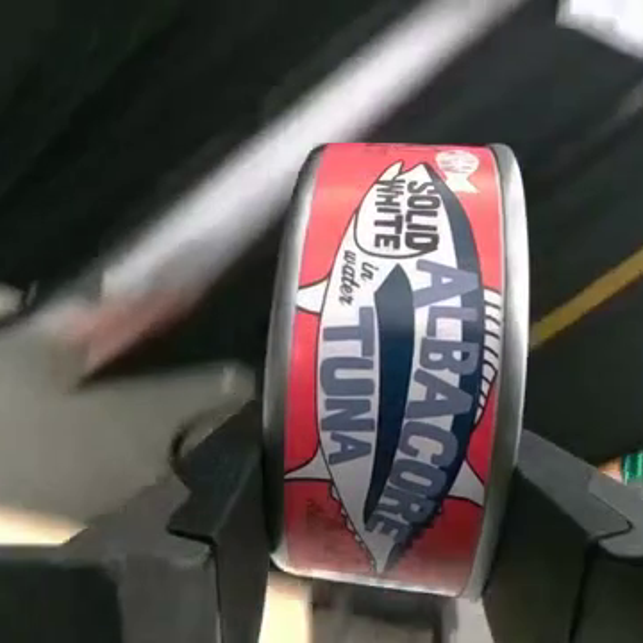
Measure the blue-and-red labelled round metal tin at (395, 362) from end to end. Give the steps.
True size ≈ 6.8 cm
Opposite edges: (378, 585), (412, 145)
Size in pixels = √((412 - 378)² + (585 - 145)²) = 441 px
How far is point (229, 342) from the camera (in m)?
1.747
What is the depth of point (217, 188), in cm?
118.2
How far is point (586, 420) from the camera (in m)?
1.722
